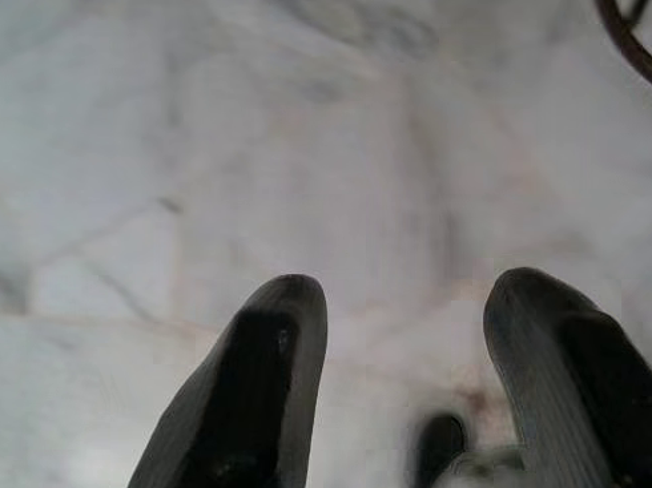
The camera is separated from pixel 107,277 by 767 millimetres.
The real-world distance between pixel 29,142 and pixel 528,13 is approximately 788 millimetres.
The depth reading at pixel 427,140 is 787 millimetres.
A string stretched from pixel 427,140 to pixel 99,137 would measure 493 millimetres.
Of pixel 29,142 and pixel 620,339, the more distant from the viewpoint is pixel 29,142.
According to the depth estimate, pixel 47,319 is 752 millimetres from the camera.
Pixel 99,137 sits 844 millimetres from the camera.
